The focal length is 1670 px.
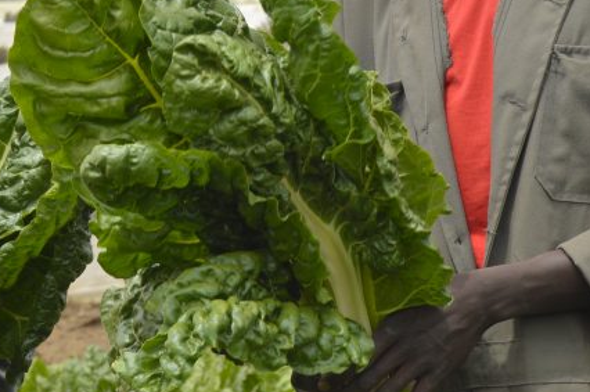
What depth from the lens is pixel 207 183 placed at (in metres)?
2.18

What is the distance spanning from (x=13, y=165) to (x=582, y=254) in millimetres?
976

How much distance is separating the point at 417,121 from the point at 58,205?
22.6 inches

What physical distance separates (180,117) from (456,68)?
0.64 meters

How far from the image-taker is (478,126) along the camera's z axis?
8.42ft

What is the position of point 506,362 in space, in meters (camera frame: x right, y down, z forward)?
(0.31, 0.24, 2.51)

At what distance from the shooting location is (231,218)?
7.44ft

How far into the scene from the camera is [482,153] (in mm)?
2560

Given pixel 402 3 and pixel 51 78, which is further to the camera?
pixel 402 3

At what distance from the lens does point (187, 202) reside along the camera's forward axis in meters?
2.22

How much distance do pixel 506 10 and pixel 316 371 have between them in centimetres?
66

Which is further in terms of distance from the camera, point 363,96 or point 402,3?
point 402,3

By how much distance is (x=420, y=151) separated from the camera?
2.32m

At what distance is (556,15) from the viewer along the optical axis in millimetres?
2493

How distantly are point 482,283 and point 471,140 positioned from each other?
0.27 meters

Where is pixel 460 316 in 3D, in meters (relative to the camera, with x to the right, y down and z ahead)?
(0.23, 0.17, 2.39)

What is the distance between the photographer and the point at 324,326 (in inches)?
88.9

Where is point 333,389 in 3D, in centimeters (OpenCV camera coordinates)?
(5, 27, 239)

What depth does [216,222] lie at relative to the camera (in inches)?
89.2

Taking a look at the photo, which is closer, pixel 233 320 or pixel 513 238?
pixel 233 320

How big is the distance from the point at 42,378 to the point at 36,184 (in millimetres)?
5048
